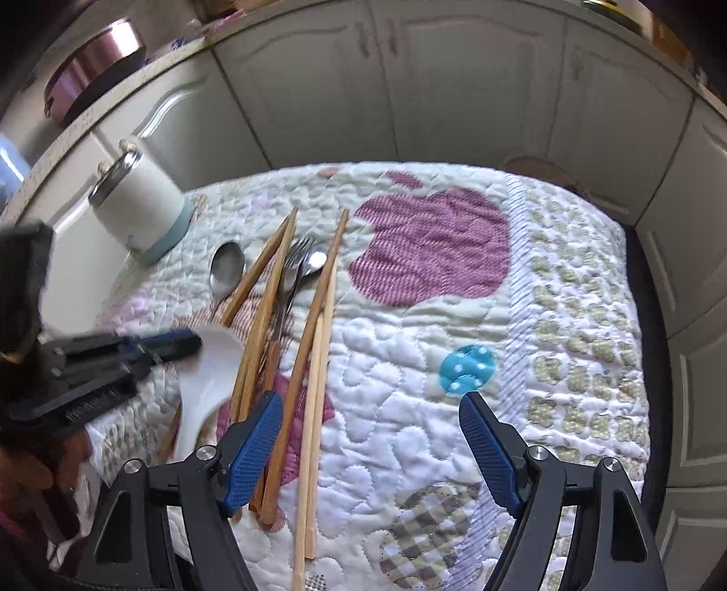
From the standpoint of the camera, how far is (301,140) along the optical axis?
0.76m

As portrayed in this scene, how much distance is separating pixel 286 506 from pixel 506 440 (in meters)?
0.14

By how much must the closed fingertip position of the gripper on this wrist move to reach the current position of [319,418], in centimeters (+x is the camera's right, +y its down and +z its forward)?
(-2.9, 2.1, 3.0)

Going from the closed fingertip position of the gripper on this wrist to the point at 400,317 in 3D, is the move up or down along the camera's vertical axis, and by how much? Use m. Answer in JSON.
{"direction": "up", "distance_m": 0.040}

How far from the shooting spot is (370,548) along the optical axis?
12.3 centimetres

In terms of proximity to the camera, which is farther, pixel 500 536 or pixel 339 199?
pixel 339 199

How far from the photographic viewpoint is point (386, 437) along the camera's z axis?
5.89 inches

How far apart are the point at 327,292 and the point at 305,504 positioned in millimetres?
141

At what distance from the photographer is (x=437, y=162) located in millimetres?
750

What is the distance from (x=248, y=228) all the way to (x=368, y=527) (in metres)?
0.26

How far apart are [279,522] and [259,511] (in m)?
0.01

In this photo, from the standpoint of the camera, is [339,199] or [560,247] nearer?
[560,247]

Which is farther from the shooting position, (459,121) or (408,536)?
(459,121)

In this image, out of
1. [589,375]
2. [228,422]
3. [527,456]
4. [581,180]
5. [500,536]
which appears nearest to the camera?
[527,456]

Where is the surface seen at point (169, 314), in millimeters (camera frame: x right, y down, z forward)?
(-191, -8, 224)

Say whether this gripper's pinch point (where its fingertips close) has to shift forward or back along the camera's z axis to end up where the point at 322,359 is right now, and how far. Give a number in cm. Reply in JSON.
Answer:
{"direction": "forward", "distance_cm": 4.5}

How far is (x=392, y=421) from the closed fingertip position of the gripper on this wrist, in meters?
0.03

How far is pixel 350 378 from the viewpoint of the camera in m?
0.17

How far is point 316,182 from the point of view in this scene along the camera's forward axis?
0.820ft

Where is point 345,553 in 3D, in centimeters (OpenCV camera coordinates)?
(-1.2, 13.5, 12.3)

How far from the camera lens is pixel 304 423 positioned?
157mm

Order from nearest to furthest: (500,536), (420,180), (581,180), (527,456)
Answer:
1. (527,456)
2. (500,536)
3. (420,180)
4. (581,180)

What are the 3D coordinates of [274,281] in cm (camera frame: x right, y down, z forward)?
(-6.5, -3.0, 19.2)

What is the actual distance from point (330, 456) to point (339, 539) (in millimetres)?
54

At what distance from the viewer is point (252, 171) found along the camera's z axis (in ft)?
2.58

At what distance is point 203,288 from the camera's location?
0.23 metres

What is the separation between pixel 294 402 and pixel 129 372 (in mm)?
101
